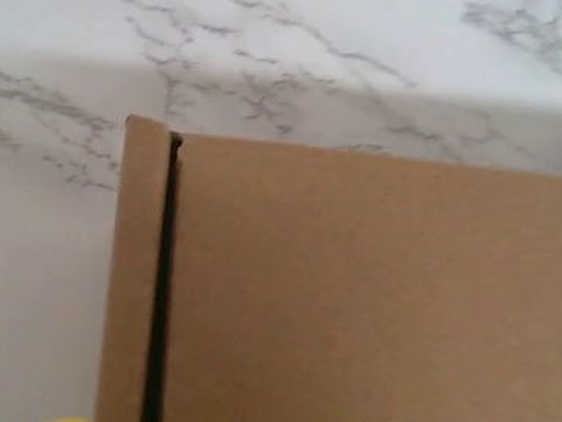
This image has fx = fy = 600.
What's the camera's distance to the point at (495, 45)?
[A] 66 cm
[B] 27 cm
[C] 42 cm
-> [B]
What's the camera's distance to the point at (300, 63)?
[A] 22 cm
[B] 46 cm
-> [A]
What's the camera's distance to the point at (91, 260)?
[A] 45 cm
[B] 27 cm
[C] 16 cm
-> [C]
What's the camera's distance to the point at (219, 77)?
[A] 15 cm
[B] 20 cm
[C] 7 cm
[D] 10 cm
-> [B]
What's the camera's distance to the point at (52, 201)?
[A] 3 cm
[B] 17 cm
[C] 5 cm
[D] 9 cm
-> [B]
What's the camera's distance to the point at (109, 223)?
[A] 10 cm
[B] 17 cm
[C] 28 cm
[D] 6 cm
-> [B]
